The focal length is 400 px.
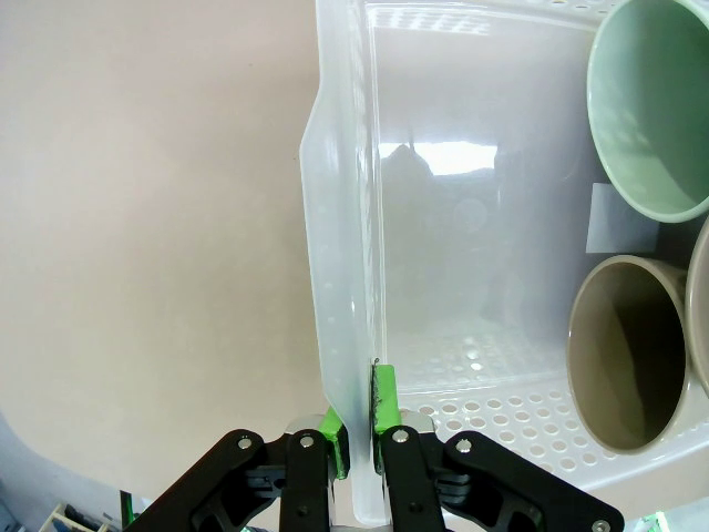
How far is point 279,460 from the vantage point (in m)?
0.097

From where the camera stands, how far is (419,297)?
0.228m

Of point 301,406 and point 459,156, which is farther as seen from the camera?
point 301,406

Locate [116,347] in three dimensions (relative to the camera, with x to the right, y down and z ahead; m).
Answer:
(-0.172, 0.055, 0.253)

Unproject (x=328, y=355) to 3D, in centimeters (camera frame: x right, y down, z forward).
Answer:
(-0.7, 2.2, 10.5)

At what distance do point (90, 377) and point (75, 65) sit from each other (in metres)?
0.235

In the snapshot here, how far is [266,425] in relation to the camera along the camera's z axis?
25.8cm

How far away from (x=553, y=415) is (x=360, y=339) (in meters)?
0.167

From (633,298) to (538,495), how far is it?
173 millimetres

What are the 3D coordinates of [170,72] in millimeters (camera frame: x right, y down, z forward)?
(-99, -108, 183)

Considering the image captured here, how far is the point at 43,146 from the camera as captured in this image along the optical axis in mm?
205

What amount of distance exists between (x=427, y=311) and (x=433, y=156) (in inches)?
3.48

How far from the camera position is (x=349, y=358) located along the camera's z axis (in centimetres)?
10.7

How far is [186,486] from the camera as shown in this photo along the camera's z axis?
82 millimetres

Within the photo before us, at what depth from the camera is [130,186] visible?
20.9 centimetres

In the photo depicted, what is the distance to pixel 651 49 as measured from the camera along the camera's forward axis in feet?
0.471

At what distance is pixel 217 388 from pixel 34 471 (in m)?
3.246

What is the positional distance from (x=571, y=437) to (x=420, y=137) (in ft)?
0.604

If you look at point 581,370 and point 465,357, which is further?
point 465,357

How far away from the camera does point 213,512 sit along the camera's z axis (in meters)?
0.081

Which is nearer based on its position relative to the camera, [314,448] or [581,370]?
[314,448]
